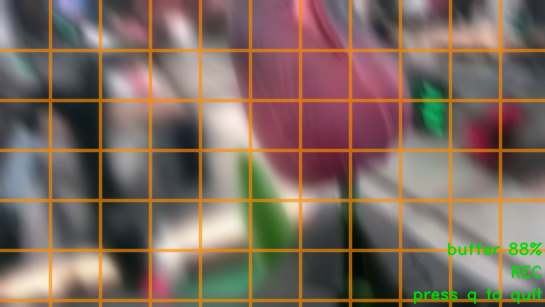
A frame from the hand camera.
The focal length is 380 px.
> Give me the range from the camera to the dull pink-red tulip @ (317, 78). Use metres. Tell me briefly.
Maybe 0.09 m.
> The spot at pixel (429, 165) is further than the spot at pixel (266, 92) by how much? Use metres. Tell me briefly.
Depth difference is 2.80 m.
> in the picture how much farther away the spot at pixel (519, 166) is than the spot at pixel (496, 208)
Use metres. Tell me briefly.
My estimate is 0.44 m.
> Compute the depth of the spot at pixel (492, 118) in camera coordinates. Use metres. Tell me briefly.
2.76 m from the camera.
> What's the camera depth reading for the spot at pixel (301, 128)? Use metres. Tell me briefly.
That's 0.09 m.
